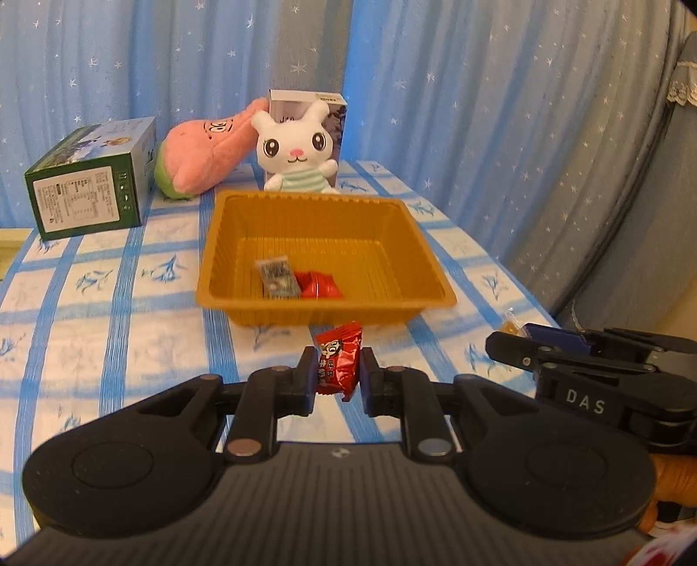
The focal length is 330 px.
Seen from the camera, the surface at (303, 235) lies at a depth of 0.473m.
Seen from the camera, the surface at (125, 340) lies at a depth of 0.295m.
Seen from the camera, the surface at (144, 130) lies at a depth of 0.464m.
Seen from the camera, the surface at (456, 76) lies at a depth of 0.669m.
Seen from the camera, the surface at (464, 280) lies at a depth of 0.473m.
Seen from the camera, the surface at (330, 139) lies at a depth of 0.493m.
